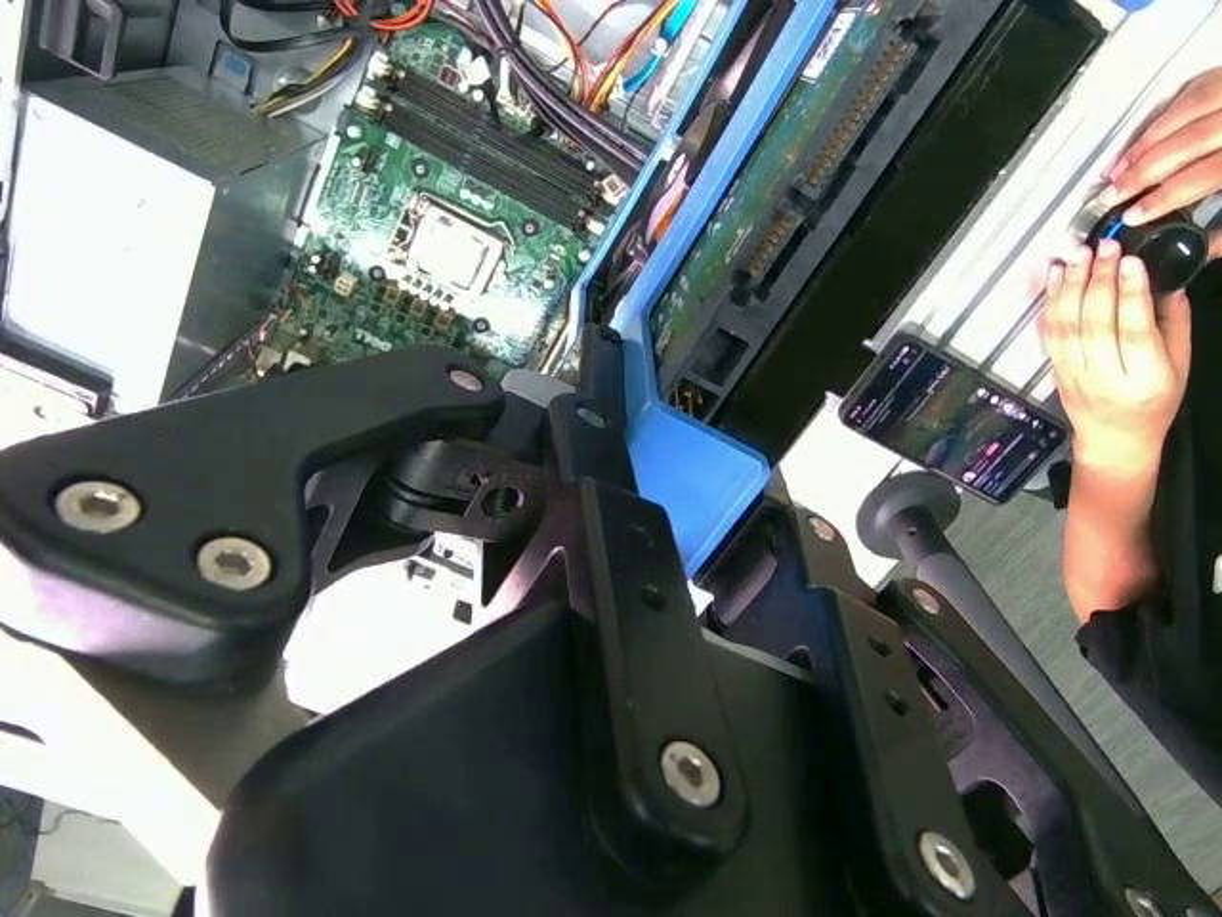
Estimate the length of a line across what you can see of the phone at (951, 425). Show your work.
Real span: about 8.0 cm
Edges: (928, 469), (981, 373)
Span in the image = sqrt((981 - 928)^2 + (469 - 373)^2) = 110 px
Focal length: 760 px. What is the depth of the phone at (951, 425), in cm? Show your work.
Distance from the camera = focal length * real span / span in the image = 760 * 8.0 / 110 = 55.3 cm
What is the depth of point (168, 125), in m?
0.36
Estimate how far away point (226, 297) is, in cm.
41.6
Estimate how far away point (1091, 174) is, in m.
0.48
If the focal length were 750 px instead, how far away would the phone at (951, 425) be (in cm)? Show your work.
Distance from the camera = focal length * real span / span in the image = 750 * 8.0 / 110 = 54.5 cm
